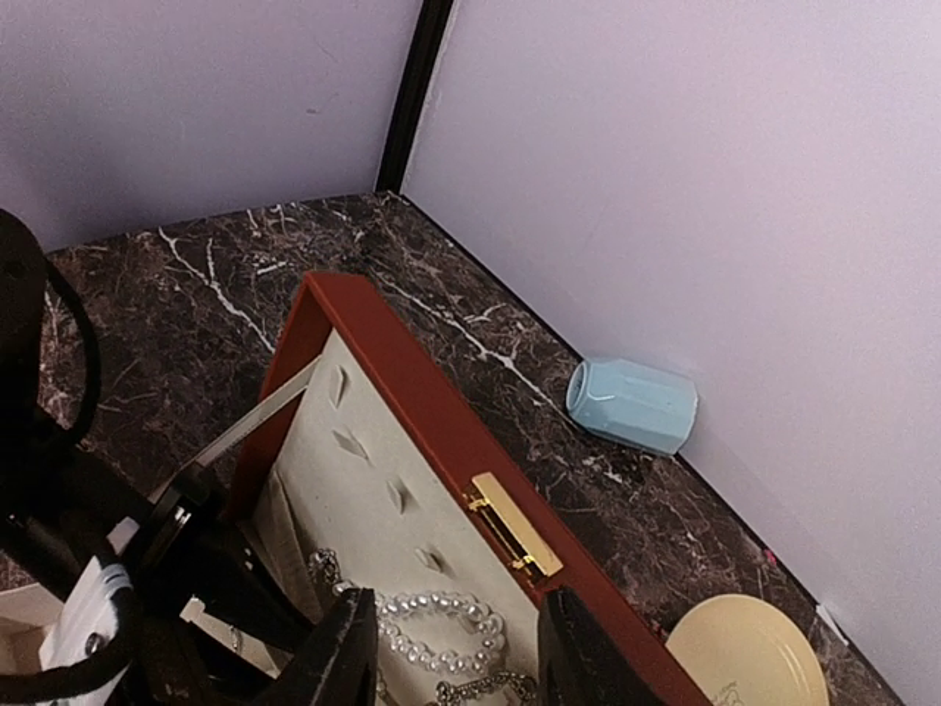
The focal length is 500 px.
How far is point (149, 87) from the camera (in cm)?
44.3
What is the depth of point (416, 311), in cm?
54.2
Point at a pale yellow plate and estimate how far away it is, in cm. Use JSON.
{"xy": [750, 647], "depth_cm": 33.0}
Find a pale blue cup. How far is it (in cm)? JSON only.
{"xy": [632, 402], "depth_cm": 43.3}
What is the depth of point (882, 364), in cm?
33.1
